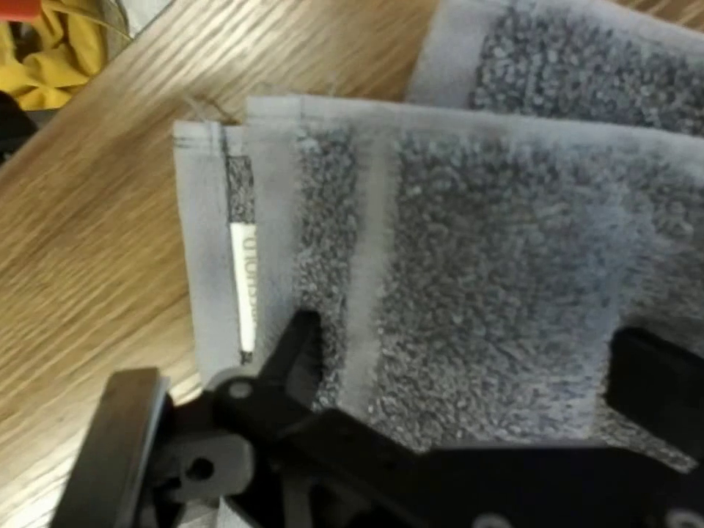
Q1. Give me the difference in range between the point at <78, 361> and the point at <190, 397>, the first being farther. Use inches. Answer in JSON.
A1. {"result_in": 3.0}

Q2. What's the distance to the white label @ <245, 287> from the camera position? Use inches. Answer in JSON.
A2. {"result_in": 6.2}

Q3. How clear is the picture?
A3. The picture is somewhat soft and blurry, though the main items can still be made out.

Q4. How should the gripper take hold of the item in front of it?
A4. Pinch the fabric gently near an edge

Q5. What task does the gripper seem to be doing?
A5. Picking up or folding grey towels

